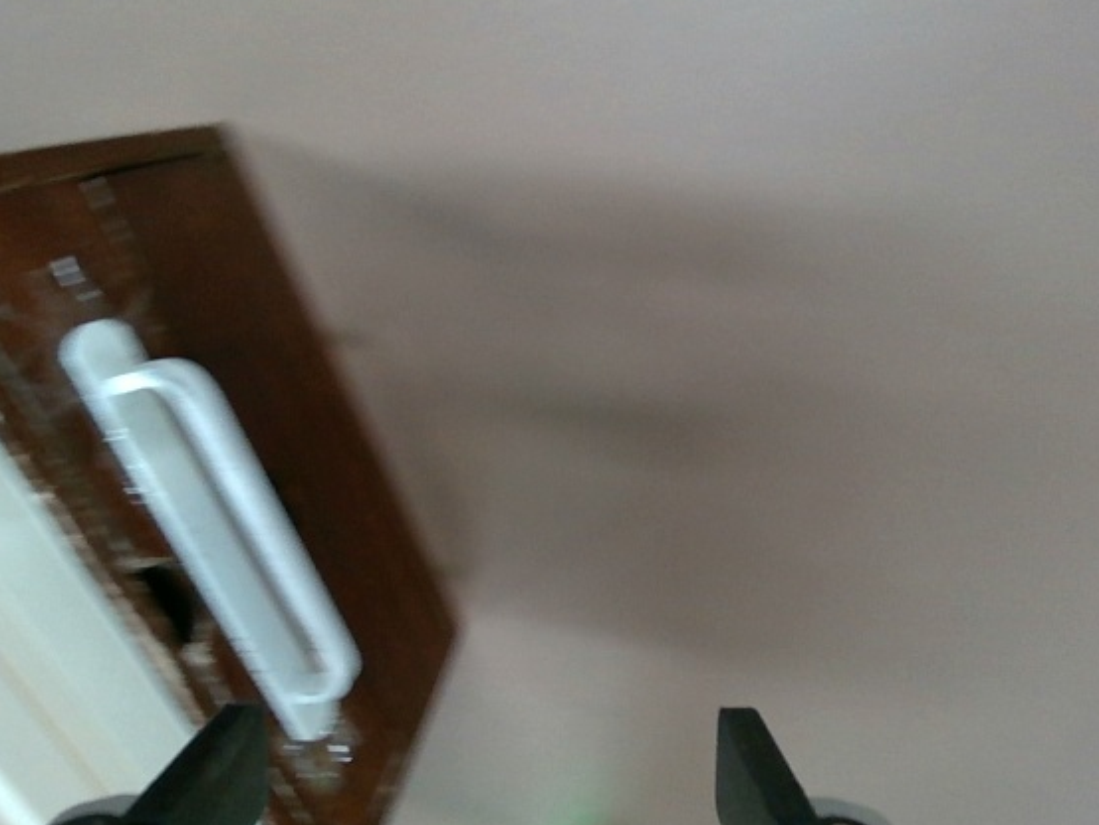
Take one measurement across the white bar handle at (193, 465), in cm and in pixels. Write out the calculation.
Real size: about 19.5 cm
Edge pixels: (106, 319), (336, 703)
Size in the image = sqrt((336 - 106)^2 + (703 - 319)^2) = 448 px
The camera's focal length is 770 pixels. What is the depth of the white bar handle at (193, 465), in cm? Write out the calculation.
Distance = focal length * real size / size in the image = 770 * 19.5 / 448 = 33.5 cm
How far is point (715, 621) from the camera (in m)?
0.513
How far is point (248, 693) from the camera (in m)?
0.337
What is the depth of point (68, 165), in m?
0.313
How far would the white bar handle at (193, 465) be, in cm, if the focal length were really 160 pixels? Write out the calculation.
Distance = focal length * real size / size in the image = 160 * 19.5 / 448 = 7.0 cm
